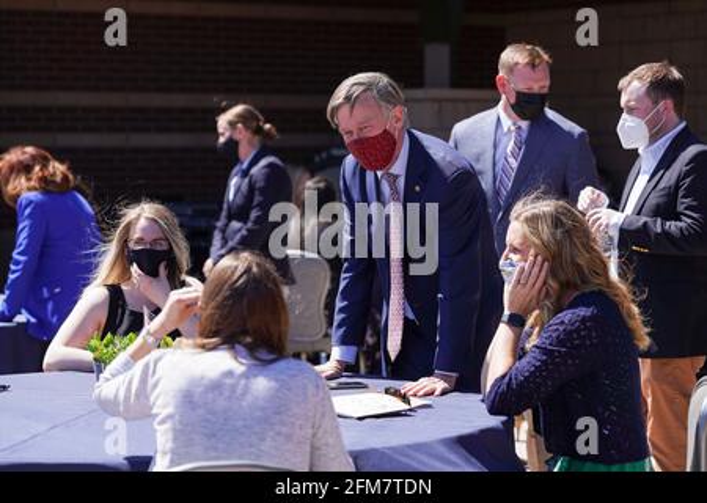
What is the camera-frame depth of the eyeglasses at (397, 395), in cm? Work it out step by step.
Edges: (384, 388), (410, 401)
Actual size parallel to the image plane: about 9.0 cm
Size in pixels = sqrt((410 - 384)^2 + (401 - 388)^2) = 29 px
Focal length: about 2710 px
Depth = focal length * actual size / size in pixels = 2710 * 9.0 / 29 = 841.0 cm
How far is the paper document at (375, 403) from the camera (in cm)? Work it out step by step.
Edges: (333, 409), (430, 401)
Actual size parallel to the image plane: about 29.2 cm
Size in pixels = sqrt((430 - 333)^2 + (409 - 401)^2) = 97 px
Depth = focal length * actual size / size in pixels = 2710 * 29.2 / 97 = 815.8 cm
